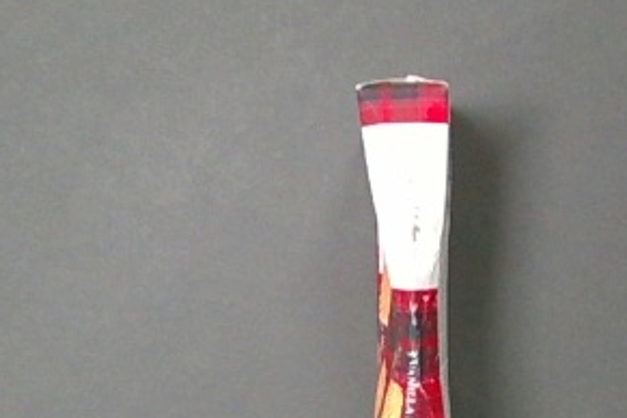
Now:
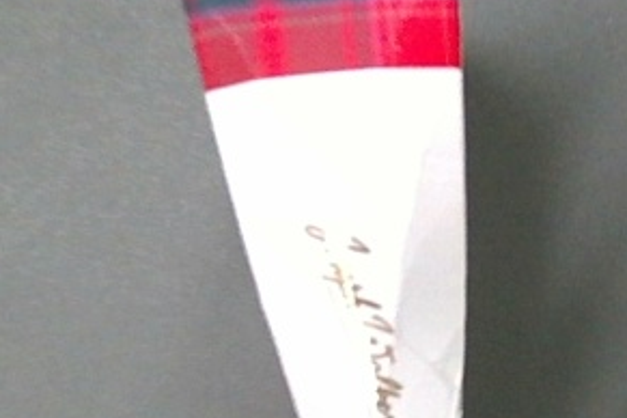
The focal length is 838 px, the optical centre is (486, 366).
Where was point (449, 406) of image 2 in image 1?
[436, 240]
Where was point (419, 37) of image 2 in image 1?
[433, 113]
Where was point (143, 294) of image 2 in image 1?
[301, 220]
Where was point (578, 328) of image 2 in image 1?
[511, 251]
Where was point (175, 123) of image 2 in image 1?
[324, 140]
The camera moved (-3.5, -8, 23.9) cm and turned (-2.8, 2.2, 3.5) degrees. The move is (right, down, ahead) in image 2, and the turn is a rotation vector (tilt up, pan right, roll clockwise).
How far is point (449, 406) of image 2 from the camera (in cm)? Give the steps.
In image 1: (436, 240)
Lens distortion: small
Corrected for the turn = (436, 240) rotated by (2.8, -2.2, -3.5) degrees = (394, 202)
Disparity in y = 202 - 406 = -204 px
Pixels from centre = 202 - 366 = -164 px
Depth = (focal length * move down - pixels from centre * move ahead) / disparity = (838 * (-8) - (-164) * 23.9) / (-204) = (-6704 - (-3919.6)) / (-204) = -2784.4 / (-204) = 13.6 cm
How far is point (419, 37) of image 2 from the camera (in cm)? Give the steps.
In image 1: (433, 113)
Lens distortion: small
Corrected for the turn = (433, 113) rotated by (2.8, -2.2, -3.5) degrees = (383, 71)
Disparity in x = 383 - 419 = -36 px
Pixels from centre = 383 - 486 = -103 px
Depth = (focal length * move right - pixels from centre * move ahead) / disparity = (838 * (-3.5) - (-103) * 23.9) / (-36) = (-2933 - (-2461.7)) / (-36) = -471.3 / (-36) = 13.1 cm
